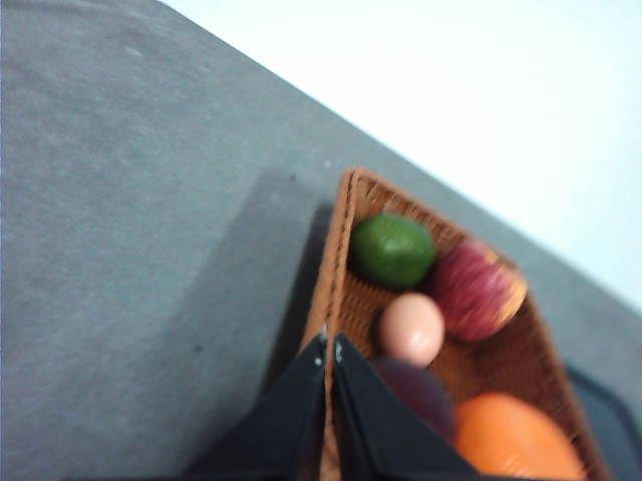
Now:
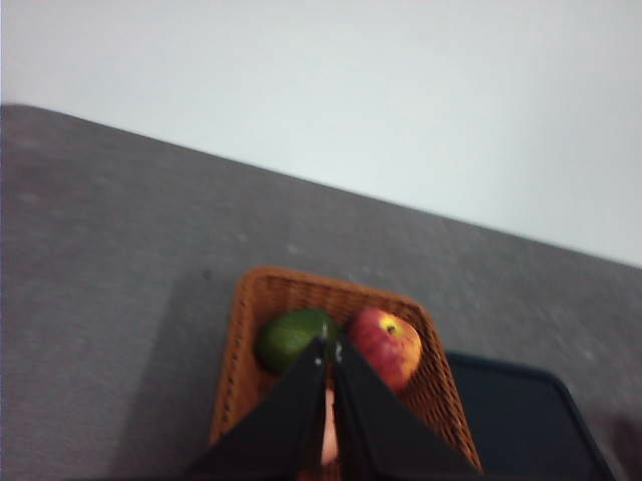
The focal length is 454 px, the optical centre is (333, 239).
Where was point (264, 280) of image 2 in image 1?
[365, 183]
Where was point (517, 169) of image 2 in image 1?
[599, 195]
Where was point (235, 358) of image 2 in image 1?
[346, 228]
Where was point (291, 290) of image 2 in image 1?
[388, 204]
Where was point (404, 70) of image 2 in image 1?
[522, 57]
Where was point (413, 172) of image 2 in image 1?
[495, 169]
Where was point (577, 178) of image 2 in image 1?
out of view
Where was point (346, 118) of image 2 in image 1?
[448, 92]
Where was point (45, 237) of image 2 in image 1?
[145, 87]
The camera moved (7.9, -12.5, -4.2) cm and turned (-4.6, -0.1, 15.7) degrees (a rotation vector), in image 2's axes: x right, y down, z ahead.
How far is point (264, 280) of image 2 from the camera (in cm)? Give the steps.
Same point in image 1: (365, 183)
Lens distortion: small
Without the rotation = (365, 183) rotated by (4.6, 0.1, -15.7) degrees = (345, 139)
Shift in y = 139 - 280 = -141 px
Pixels from centre = 139 - 239 = -100 px
Depth = (focal length × move down - pixels from centre × move ahead) / shift = (454 × (-12.5) - (-100) × (-4.2)) / (-141) = (-5675 - 420) / (-141) = -6095 / (-141) = 43.2 cm
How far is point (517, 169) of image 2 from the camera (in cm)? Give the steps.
Same point in image 1: (599, 195)
Lens distortion: small
Without the rotation = (599, 195) rotated by (4.6, 0.1, -15.7) degrees = (577, 86)
Shift in y = 86 - 169 = -83 px
Pixels from centre = 86 - 239 = -153 px
Depth = (focal length × move down - pixels from centre × move ahead) / shift = (454 × (-12.5) - (-153) × (-4.2)) / (-83) = (-5675 - 642.6) / (-83) = -6317.6 / (-83) = 76.1 cm
